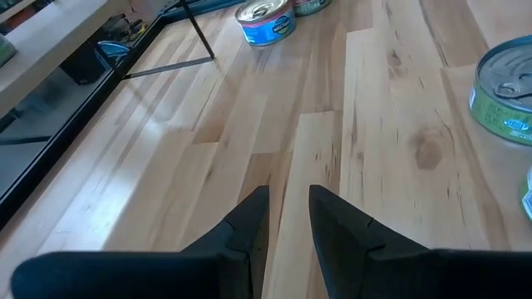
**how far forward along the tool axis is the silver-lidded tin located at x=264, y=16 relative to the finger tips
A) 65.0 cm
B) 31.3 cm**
B

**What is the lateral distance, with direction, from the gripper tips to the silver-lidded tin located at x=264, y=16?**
1.6 cm left

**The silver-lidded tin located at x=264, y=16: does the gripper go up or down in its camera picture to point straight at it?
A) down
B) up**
B

